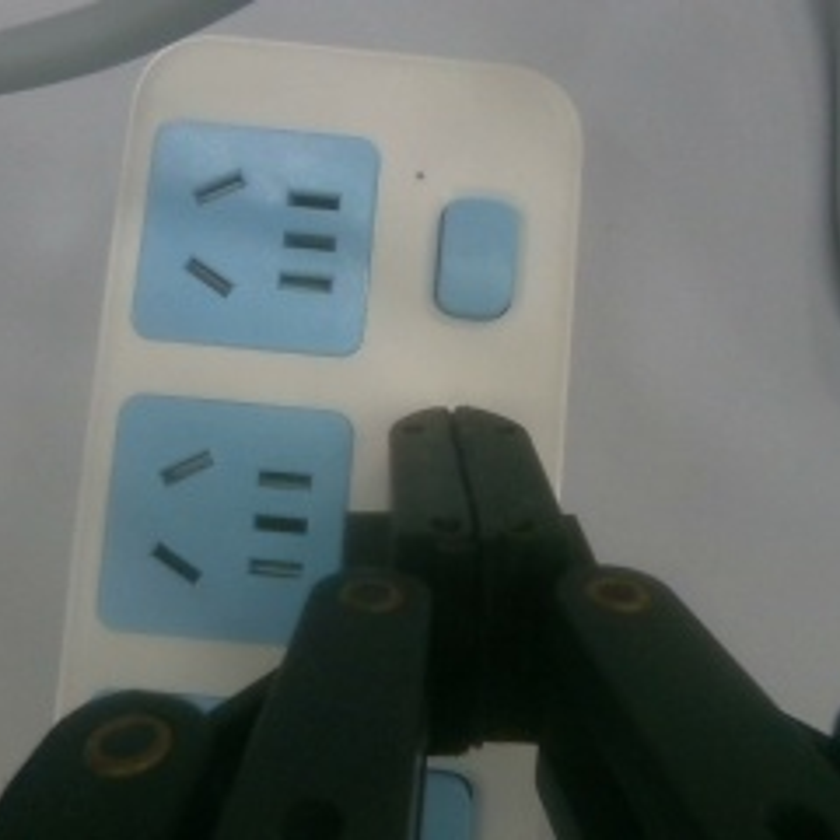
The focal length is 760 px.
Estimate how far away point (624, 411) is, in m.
0.143
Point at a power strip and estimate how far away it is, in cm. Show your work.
Position in the image: (341, 274)
Edges: (97, 370), (561, 417)
Apparent span = √((561 − 97)² + (417 − 370)²) = 466 px
True span ≈ 6.9 cm
Distance = focal length × true span ÷ apparent span = 760 × 6.9 ÷ 466 = 11.3 cm
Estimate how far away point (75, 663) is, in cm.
10.7
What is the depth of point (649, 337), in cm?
14.4
